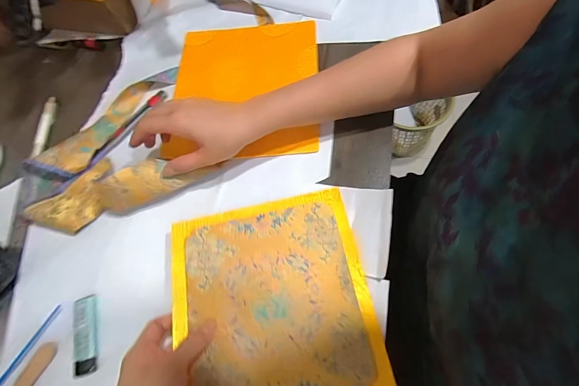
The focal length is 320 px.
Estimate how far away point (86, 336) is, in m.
0.351
